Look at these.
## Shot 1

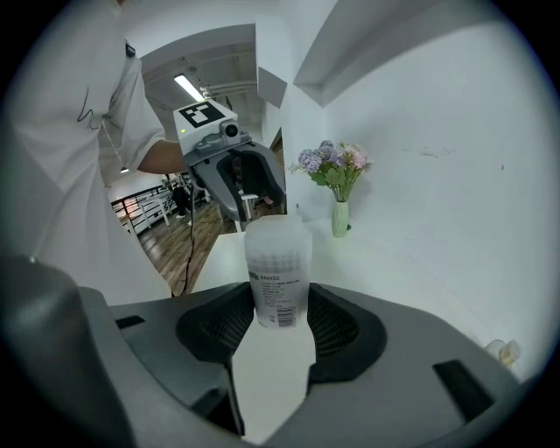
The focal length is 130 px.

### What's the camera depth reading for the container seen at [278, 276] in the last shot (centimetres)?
About 8.1 centimetres

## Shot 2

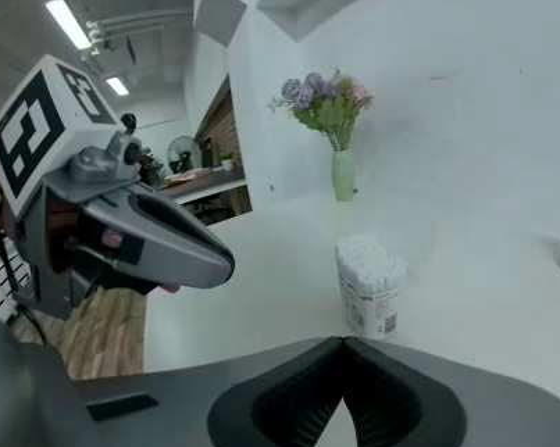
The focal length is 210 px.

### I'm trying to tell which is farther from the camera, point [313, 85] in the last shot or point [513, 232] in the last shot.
Point [313, 85] in the last shot

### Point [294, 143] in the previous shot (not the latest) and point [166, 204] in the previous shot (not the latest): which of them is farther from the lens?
Point [166, 204] in the previous shot (not the latest)

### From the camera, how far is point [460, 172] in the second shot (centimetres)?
About 33.4 centimetres

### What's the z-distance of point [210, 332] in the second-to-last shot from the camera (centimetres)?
About 4.9 centimetres

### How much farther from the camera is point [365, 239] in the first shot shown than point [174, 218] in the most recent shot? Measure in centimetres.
23.2 centimetres

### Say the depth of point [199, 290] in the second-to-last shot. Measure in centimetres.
About 28.9 centimetres

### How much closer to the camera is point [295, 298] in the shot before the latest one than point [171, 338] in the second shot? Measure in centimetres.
14.2 centimetres

